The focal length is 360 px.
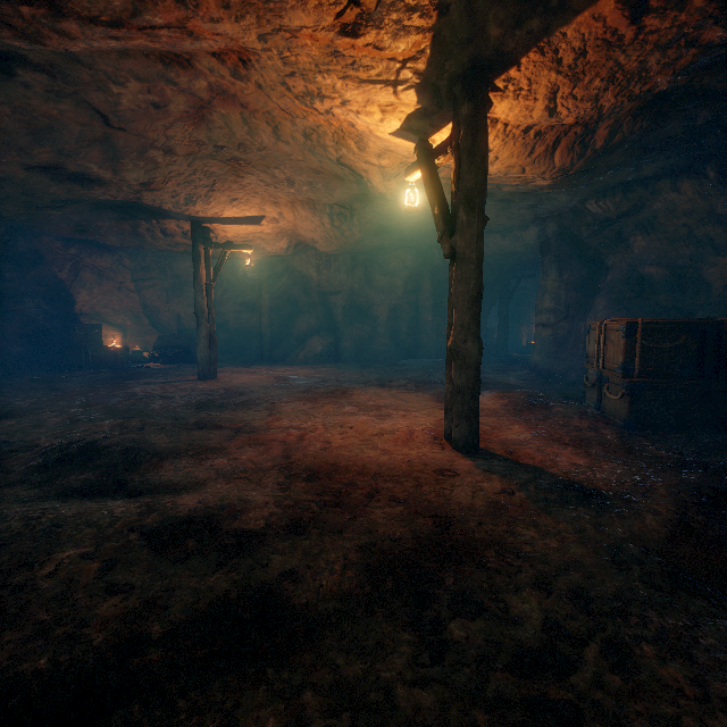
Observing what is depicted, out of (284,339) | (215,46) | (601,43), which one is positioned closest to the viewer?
(601,43)

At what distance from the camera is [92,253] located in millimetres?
15477

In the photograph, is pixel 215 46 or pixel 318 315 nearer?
pixel 215 46

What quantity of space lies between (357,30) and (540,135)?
367 centimetres

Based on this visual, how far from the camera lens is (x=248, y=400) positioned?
7.89m

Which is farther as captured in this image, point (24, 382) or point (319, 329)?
point (319, 329)

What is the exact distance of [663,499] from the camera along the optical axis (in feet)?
11.0

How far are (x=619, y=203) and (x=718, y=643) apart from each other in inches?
408

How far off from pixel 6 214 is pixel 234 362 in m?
8.13

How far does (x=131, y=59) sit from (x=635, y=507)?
8.11 meters

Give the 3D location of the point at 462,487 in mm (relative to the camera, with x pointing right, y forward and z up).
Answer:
(1008, 3688, -1262)

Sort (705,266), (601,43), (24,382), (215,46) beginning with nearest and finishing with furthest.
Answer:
(601,43)
(215,46)
(705,266)
(24,382)

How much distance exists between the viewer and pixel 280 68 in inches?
195

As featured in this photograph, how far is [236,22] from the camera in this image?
3.76m

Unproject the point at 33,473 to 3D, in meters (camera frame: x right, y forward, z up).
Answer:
(-3.84, 4.23, -1.28)

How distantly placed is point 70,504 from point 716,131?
36.3 ft

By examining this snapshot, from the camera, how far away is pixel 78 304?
16.6m

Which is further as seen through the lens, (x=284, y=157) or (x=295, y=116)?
(x=284, y=157)

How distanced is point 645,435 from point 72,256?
64.2 ft

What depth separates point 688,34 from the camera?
154 inches

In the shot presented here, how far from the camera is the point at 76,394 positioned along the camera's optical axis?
830 centimetres

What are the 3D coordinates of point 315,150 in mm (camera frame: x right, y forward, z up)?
(-982, 7395, 4333)

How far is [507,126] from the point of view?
5.59 m
